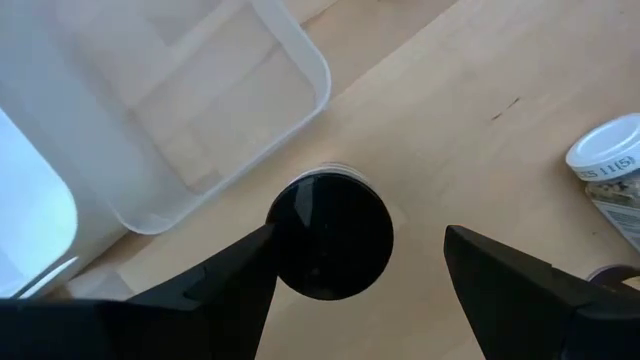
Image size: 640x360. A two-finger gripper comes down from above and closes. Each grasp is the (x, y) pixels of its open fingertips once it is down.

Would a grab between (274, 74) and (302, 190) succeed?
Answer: No

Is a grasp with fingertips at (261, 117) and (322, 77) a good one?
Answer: No

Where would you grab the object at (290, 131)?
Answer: [[242, 168], [335, 96]]

